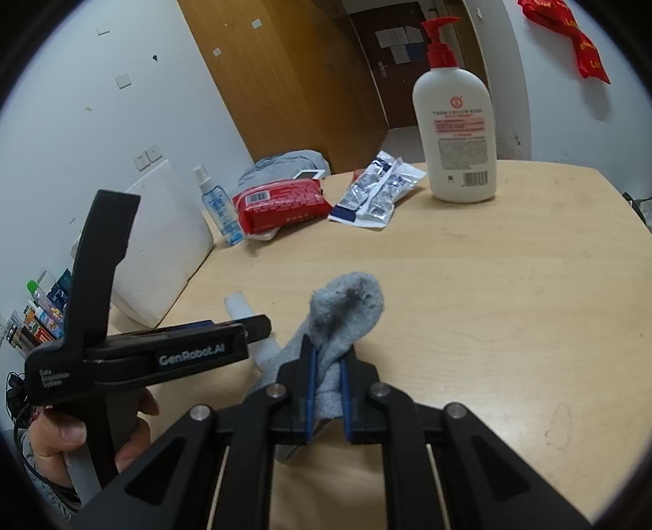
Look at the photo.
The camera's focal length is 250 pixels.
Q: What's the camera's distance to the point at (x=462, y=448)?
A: 4.6 cm
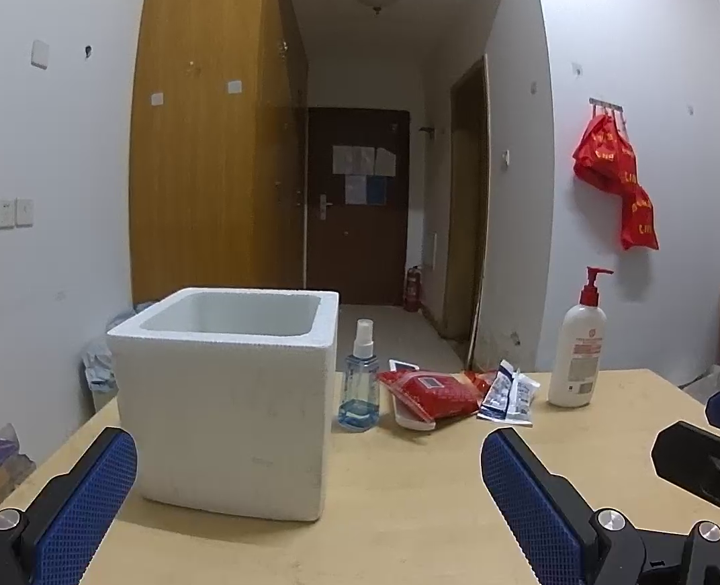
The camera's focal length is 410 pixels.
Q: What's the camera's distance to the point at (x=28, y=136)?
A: 89.1 cm
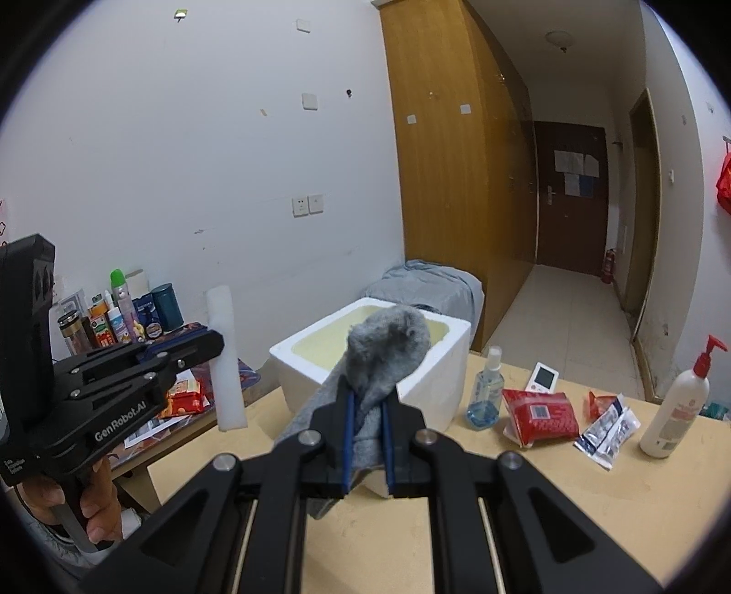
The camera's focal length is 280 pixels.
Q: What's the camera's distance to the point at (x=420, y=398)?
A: 25.2 cm
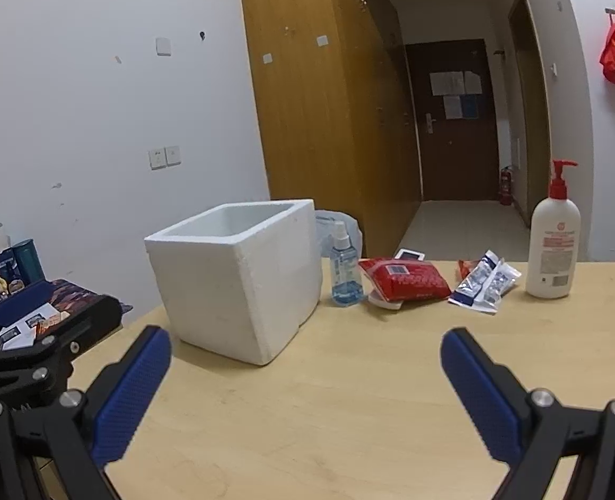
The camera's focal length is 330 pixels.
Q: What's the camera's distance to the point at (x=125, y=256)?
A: 114.0 cm
